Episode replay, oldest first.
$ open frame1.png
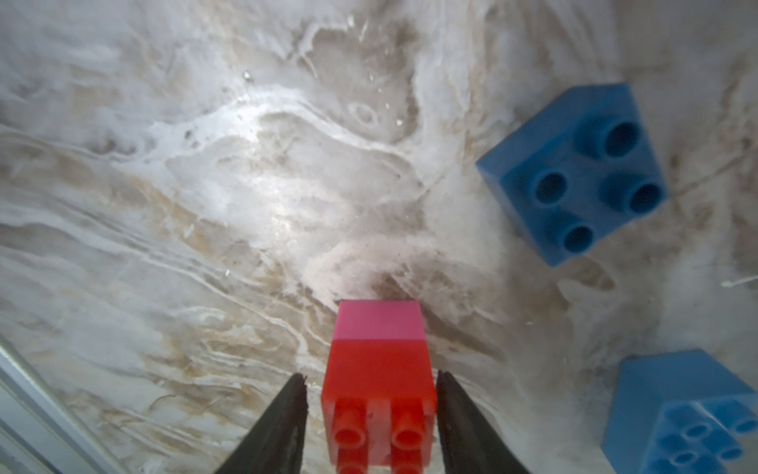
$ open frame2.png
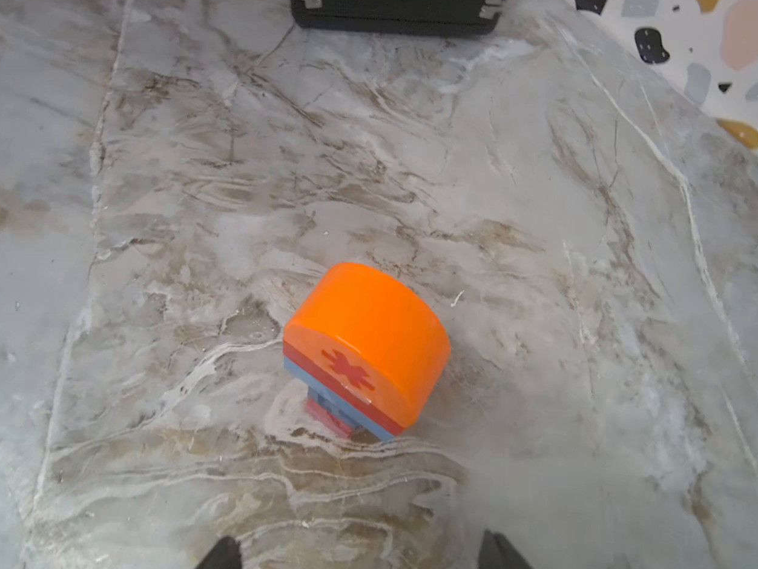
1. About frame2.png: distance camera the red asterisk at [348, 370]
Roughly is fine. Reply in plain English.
Looks like 16 centimeters.
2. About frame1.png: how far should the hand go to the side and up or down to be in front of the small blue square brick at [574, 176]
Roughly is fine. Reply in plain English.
Approximately 5 centimeters to the right and 7 centimeters up.
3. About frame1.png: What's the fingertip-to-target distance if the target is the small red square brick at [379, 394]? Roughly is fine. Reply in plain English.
Around 2 centimeters to the small red square brick at [379, 394].
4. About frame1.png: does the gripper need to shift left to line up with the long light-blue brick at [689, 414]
No.
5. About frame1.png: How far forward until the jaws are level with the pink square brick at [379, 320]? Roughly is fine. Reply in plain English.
It's 1 centimeter.
